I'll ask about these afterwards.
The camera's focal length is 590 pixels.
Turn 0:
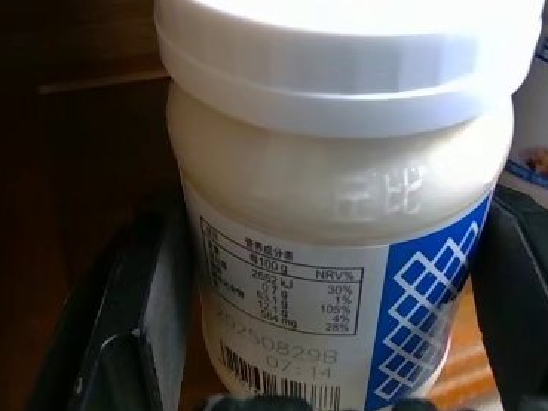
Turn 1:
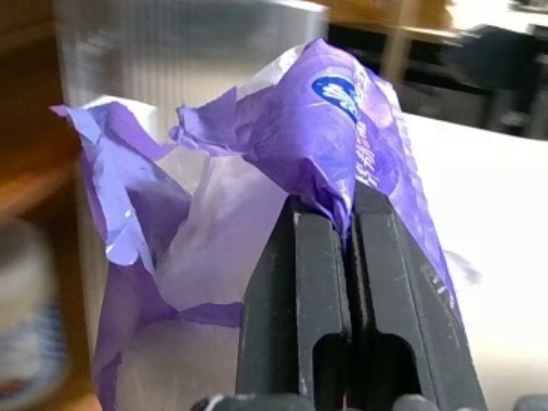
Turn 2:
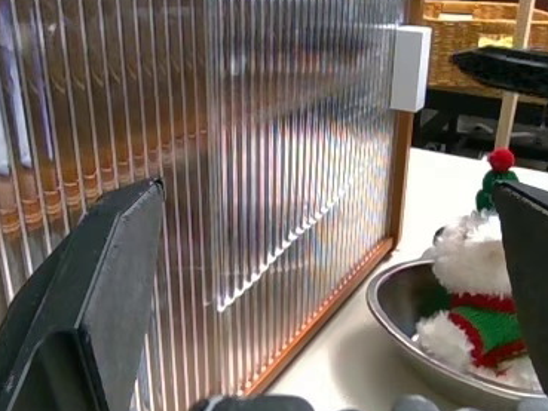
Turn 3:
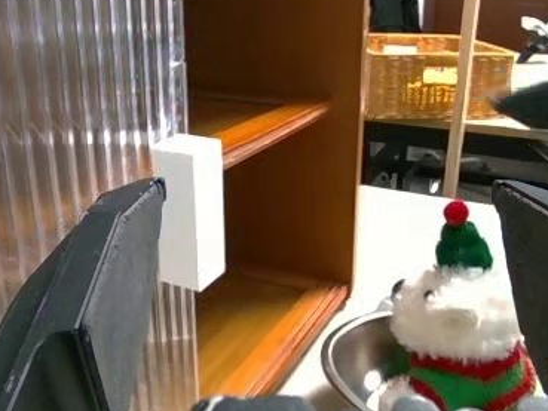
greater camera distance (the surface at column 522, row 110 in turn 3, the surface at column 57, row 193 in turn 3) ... the surface at column 522, row 110 in turn 3
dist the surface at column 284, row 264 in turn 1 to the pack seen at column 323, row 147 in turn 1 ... 25 millimetres
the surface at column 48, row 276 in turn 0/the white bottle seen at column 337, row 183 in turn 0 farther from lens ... the surface at column 48, row 276 in turn 0
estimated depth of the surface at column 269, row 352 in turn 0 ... 98 millimetres
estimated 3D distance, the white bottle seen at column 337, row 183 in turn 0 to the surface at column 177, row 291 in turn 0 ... 39 millimetres
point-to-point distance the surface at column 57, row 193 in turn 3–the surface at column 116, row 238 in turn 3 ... 130 millimetres
